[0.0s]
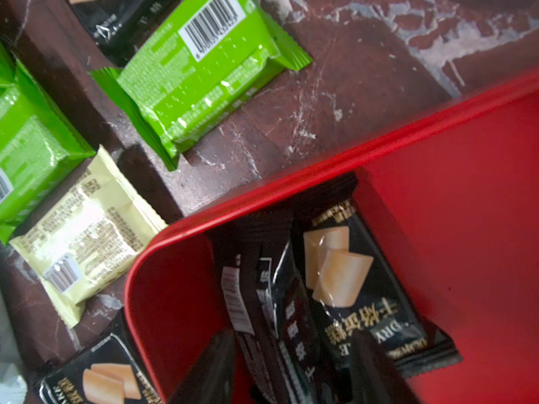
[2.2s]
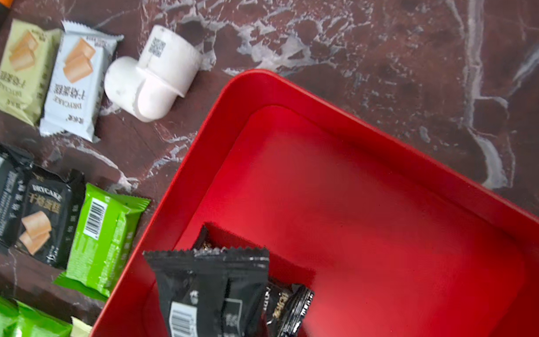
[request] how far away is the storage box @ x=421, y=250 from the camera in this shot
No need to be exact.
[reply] Roughly 0.18 m
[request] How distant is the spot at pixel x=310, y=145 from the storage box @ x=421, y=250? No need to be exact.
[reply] Roughly 0.09 m
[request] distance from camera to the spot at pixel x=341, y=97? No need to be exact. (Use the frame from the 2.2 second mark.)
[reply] Roughly 0.21 m
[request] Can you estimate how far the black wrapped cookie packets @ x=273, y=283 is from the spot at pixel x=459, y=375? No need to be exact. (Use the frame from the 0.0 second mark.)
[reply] Roughly 0.10 m
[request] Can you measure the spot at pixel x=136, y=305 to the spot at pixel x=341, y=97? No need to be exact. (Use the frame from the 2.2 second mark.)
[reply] Roughly 0.19 m
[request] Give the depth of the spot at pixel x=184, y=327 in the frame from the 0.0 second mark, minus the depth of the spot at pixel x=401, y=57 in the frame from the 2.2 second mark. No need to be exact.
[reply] -0.09 m
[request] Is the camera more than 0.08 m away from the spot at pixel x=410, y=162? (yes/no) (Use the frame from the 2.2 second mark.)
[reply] Yes
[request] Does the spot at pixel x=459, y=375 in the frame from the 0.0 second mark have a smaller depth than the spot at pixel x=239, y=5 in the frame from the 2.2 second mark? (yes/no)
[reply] Yes
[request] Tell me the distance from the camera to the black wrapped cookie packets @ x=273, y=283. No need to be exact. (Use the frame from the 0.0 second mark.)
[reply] Roughly 0.11 m
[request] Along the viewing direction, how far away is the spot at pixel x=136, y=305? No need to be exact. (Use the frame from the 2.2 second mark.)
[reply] Roughly 0.19 m
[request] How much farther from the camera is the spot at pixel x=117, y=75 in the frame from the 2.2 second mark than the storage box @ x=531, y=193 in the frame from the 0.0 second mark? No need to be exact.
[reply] 0.09 m
